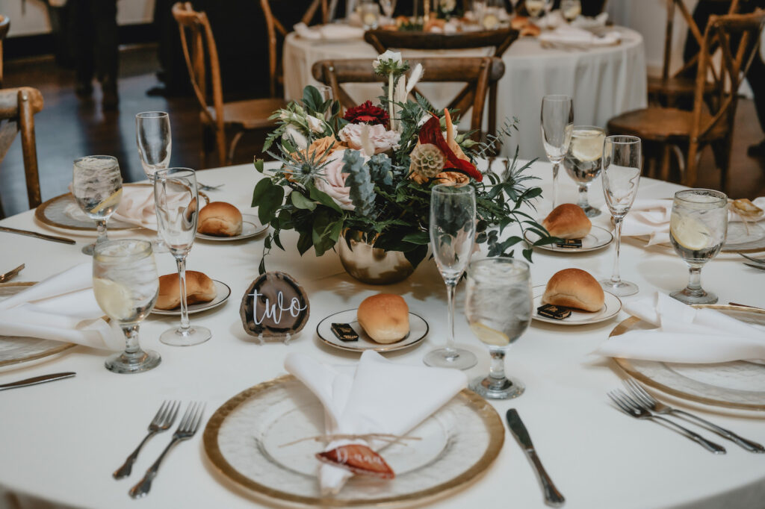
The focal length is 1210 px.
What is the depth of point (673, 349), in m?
1.51
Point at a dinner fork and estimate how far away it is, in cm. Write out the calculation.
Location: (646, 414)
Opposite edges: (608, 394), (725, 452)
Size in pixels = sqrt((725 - 608)^2 + (452 - 394)^2) = 131 px
Physical size: about 15.3 cm
Distance from the camera = focal length * physical size / size in pixels = 1210 * 15.3 / 131 = 141.3 cm
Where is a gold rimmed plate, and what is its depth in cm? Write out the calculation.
Location: (296, 465)
Opposite edges: (205, 444), (497, 455)
Size in pixels = sqrt((497 - 205)^2 + (455 - 444)^2) = 292 px
Physical size: about 32.3 cm
Distance from the camera = focal length * physical size / size in pixels = 1210 * 32.3 / 292 = 133.8 cm
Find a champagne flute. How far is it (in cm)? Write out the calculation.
Location: (452, 259)
Opposite edges: (450, 366), (453, 186)
Size in pixels = sqrt((453 - 450)^2 + (366 - 186)^2) = 180 px
Physical size: about 22.2 cm
Distance from the camera = focal length * physical size / size in pixels = 1210 * 22.2 / 180 = 149.2 cm
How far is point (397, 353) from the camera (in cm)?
157.6
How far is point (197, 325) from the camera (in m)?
1.68
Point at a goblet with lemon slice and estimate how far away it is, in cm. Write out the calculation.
Location: (499, 318)
Opposite edges: (497, 399), (499, 258)
Size in pixels = sqrt((499 - 497)^2 + (399 - 258)^2) = 141 px
Physical size: about 16.2 cm
Distance from the camera = focal length * physical size / size in pixels = 1210 * 16.2 / 141 = 139.0 cm
